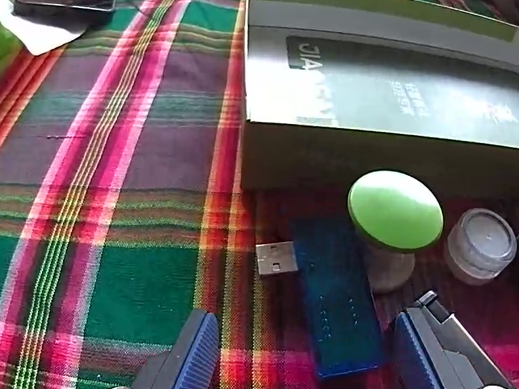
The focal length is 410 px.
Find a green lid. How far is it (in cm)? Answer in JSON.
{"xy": [394, 209], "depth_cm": 13.0}
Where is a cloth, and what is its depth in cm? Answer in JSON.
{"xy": [10, 242], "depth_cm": 13.1}
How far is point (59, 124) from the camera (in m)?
0.17
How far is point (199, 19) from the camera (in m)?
0.24
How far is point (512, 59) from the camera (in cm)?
27.7
